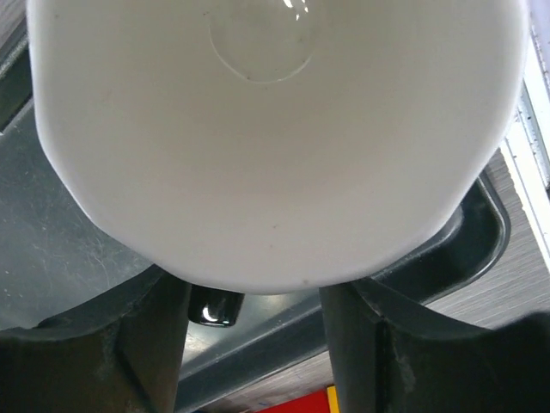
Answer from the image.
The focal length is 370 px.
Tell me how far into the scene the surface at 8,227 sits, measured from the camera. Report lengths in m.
approx. 0.214 m
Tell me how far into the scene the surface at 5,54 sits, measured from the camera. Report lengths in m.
approx. 0.158 m
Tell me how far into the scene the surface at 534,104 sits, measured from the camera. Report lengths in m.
approx. 0.231 m
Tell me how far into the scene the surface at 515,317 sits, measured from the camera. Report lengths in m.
approx. 0.280 m
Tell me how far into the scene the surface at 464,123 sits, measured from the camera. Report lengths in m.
approx. 0.088 m
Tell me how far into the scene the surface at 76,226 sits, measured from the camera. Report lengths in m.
approx. 0.216 m
